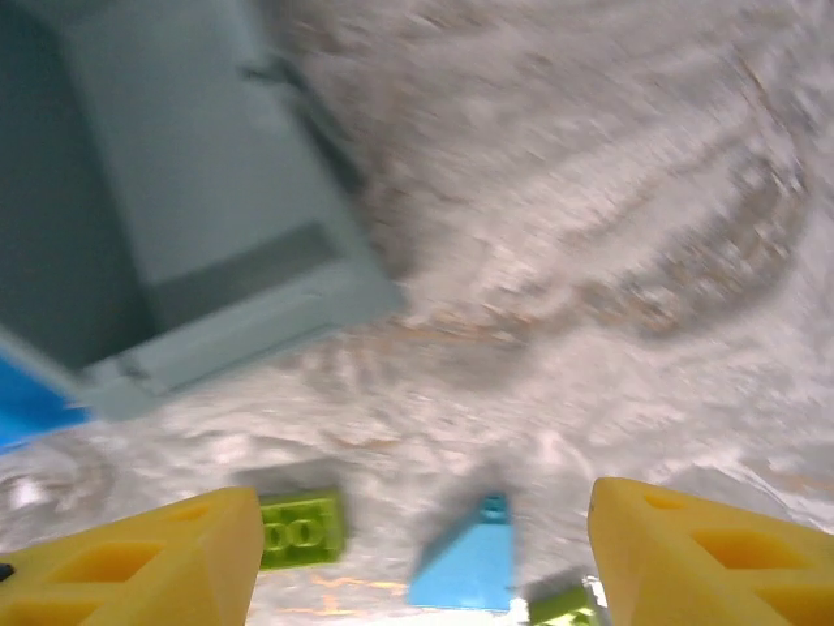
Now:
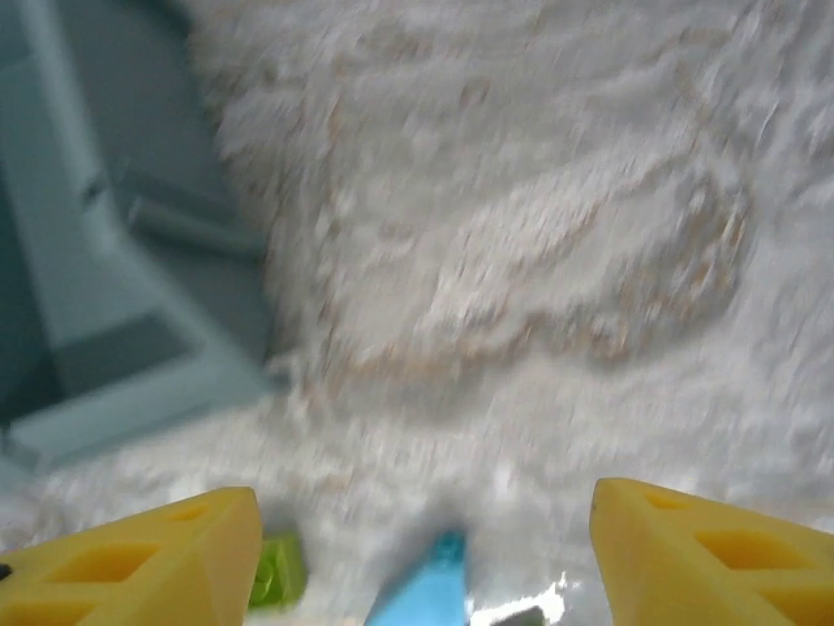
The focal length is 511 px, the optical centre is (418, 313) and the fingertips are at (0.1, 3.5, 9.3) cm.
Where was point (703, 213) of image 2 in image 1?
[758, 191]
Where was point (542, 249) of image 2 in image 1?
[597, 220]
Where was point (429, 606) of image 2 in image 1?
[471, 568]
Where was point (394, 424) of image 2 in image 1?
[442, 387]
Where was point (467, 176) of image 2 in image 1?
[525, 145]
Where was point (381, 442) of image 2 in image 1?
[427, 404]
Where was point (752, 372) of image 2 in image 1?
[800, 348]
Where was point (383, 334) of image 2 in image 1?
[436, 297]
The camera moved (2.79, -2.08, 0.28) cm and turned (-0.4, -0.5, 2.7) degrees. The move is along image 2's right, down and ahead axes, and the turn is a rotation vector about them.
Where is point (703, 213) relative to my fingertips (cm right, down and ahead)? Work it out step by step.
Match in image 1: (758, 191)
Lens distortion: small
With the camera's turn undone = (758, 191) rotated by (0.4, 0.5, -2.7) degrees = (759, 170)
Parallax in x = 759 - 703 = 56 px
Pixels from centre = 759 - 418 = 341 px
Depth = (focal length * move right - pixels from centre * move ahead) / parallax = (511 * 2.79 - 341 * 0.28) / 56 = (1425.69 - 95.48) / 56 = 1330.21 / 56 = 23.8 cm
Right of the camera = (x - centre x) * depth / focal length = (703 - 418) * 23.8 / 511 = 13.3 cm
Down from the camera = (y - centre y) * depth / focal length = (213 - 313) * 23.8 / 511 = -4.7 cm
From the fingertips = (right, down, depth) - fingertips = (13.3, -4.7, 23.8) - (0.1, 3.5, 9.3) = (13.2, -8.2, 14.5) cm
Between the fingers? no
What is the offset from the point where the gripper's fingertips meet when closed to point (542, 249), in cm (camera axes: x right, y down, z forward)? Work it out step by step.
Match in image 1: (597, 220)
Lens distortion: small
With the camera's turn undone = (597, 220) rotated by (0.4, 0.5, -2.7) degrees = (598, 208)
Parallax in x = 598 - 542 = 56 px
Pixels from centre = 598 - 418 = 180 px
Depth = (focal length * move right - pixels from centre * move ahead) / parallax = (511 * 2.79 - 180 * 0.28) / 56 = (1425.69 - 50.4) / 56 = 1375.29 / 56 = 24.6 cm
Right of the camera = (x - centre x) * depth / focal length = (542 - 418) * 24.6 / 511 = 6.0 cm
Down from the camera = (y - centre y) * depth / focal length = (249 - 313) * 24.6 / 511 = -3.1 cm
From the fingertips = (right, down, depth) - fingertips = (6.0, -3.1, 24.6) - (0.1, 3.5, 9.3) = (5.9, -6.6, 15.3) cm
Between the fingers? no
